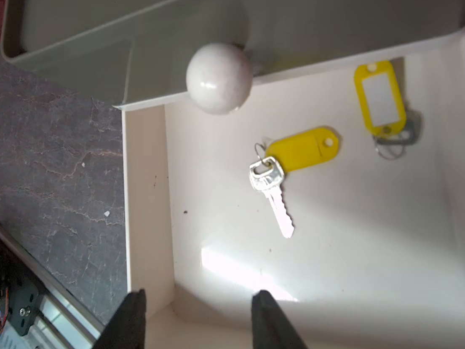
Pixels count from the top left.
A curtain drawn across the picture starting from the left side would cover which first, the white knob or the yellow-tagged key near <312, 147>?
the white knob

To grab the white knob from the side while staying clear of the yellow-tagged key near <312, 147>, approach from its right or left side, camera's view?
left

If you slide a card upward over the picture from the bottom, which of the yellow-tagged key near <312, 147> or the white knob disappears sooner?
the yellow-tagged key

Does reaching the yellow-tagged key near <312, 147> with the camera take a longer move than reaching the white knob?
yes

